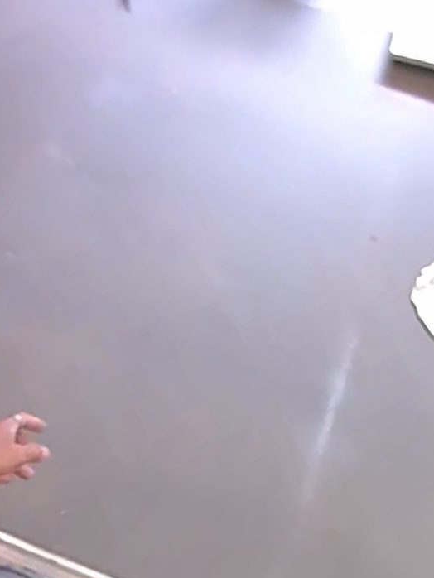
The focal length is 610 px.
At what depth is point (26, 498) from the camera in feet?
3.273

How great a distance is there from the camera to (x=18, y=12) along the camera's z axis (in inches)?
51.48

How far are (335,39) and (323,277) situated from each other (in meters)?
0.583

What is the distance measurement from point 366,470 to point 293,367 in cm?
21.3

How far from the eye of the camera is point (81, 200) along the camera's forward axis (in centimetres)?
117.5

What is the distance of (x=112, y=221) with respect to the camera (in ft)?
3.825

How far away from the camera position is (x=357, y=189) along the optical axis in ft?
4.054

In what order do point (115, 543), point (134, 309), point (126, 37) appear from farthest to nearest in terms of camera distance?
point (126, 37)
point (134, 309)
point (115, 543)

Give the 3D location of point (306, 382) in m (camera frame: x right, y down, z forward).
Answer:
(0.159, 0.168, 1.107)

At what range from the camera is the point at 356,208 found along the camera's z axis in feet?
4.001

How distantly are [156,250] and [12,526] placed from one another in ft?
1.800

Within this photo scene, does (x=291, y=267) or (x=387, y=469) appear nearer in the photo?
(x=387, y=469)

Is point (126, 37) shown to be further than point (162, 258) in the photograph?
Yes

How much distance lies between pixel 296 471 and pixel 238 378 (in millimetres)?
192

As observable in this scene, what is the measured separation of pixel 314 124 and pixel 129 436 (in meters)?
0.742

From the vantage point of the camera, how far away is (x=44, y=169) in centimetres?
120.2

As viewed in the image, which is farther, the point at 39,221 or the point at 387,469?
the point at 39,221

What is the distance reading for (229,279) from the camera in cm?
117.6

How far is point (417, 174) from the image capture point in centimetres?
124.0

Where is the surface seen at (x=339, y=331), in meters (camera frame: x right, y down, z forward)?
(0.224, 0.078, 1.131)

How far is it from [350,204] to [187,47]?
19.95 inches

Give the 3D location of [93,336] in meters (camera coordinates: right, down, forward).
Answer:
(-0.235, 0.090, 1.134)

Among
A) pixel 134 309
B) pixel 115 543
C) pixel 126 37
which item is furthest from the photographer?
pixel 126 37
